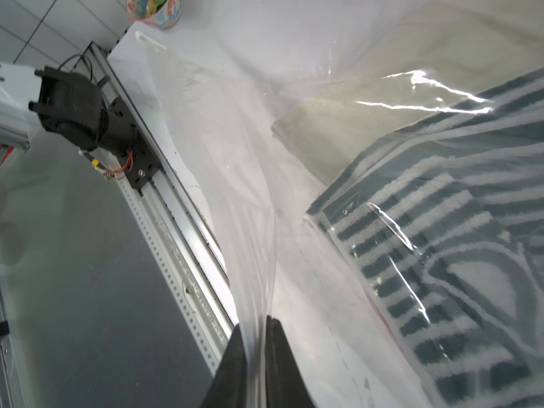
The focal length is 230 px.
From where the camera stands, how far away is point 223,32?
417 millimetres

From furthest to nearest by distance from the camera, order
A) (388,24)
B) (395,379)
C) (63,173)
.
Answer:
(63,173)
(388,24)
(395,379)

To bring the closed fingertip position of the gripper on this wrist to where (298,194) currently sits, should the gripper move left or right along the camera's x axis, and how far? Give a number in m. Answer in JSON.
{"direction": "right", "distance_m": 0.041}

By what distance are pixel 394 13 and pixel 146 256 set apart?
1.679 feet

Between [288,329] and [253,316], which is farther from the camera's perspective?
[288,329]

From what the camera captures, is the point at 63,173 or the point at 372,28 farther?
the point at 63,173

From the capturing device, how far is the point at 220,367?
68 millimetres

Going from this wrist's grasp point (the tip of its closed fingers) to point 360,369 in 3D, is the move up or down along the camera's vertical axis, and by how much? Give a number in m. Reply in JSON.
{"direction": "down", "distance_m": 0.130}

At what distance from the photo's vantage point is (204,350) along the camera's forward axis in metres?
0.323

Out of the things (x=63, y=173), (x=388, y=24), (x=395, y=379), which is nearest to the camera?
(x=395, y=379)

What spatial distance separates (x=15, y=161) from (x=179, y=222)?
1.754 feet

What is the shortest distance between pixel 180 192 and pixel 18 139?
1.592 feet

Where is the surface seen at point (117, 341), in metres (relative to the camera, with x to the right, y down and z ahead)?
(-0.260, 0.213, 0.363)

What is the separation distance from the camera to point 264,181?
346 millimetres

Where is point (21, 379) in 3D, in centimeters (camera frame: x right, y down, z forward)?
(-47.9, 31.4, 40.2)

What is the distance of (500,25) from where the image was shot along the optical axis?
26.4cm

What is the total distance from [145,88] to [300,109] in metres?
0.334

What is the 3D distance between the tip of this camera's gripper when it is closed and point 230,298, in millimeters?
250

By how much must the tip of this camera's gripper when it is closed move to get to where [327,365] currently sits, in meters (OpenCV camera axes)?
(0.072, 0.132, 0.187)

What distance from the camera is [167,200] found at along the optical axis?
1.265 feet

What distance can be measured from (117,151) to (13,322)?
1.346 ft

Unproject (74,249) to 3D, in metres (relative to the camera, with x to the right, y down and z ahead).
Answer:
(-0.392, 0.084, 0.425)

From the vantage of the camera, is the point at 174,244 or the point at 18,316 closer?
the point at 174,244

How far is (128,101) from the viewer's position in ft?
1.473

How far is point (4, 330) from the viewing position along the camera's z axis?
1.423 feet

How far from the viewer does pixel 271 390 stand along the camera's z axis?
0.063 metres

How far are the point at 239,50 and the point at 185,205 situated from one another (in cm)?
27.0
